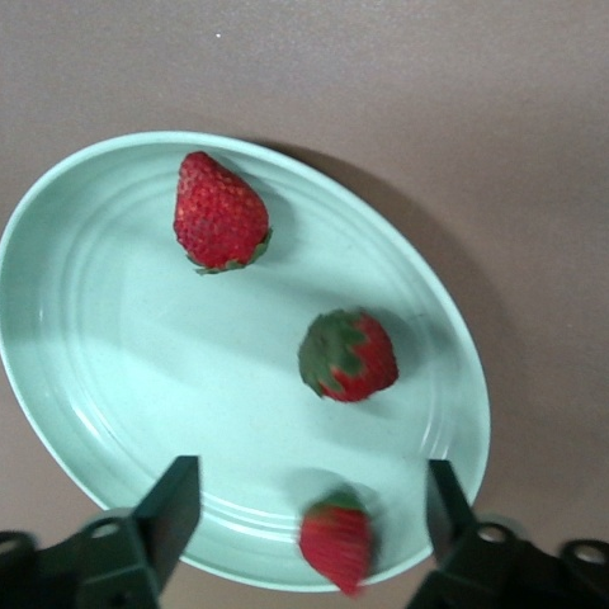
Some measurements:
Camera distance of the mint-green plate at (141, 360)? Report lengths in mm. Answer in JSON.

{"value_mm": 218}

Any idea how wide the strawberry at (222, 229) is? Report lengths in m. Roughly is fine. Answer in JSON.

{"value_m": 0.03}

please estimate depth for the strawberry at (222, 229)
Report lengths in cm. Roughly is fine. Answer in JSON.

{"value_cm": 15}

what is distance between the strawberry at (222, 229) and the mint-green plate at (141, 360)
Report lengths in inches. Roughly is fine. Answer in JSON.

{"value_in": 4}

